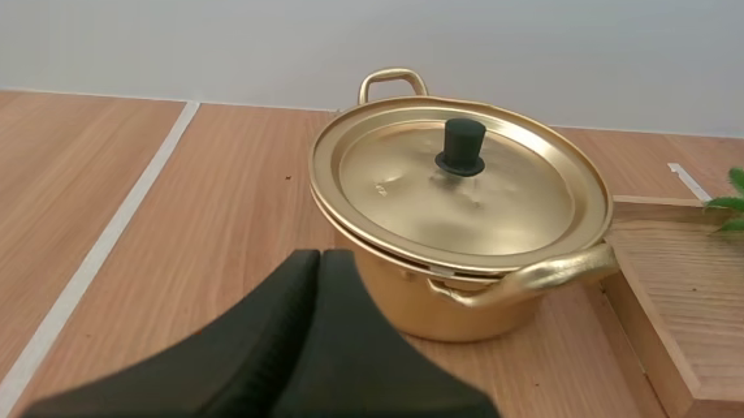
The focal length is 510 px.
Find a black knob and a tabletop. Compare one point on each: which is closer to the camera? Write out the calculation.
Black knob: pixel (461, 147), depth ≈ 27.3 cm
Tabletop: pixel (96, 249), depth ≈ 31.5 cm
Comparison: 27.3 < 31.5
Closer to the camera: black knob
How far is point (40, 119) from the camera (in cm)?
44.4
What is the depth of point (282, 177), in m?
0.395
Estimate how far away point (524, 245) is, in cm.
24.1
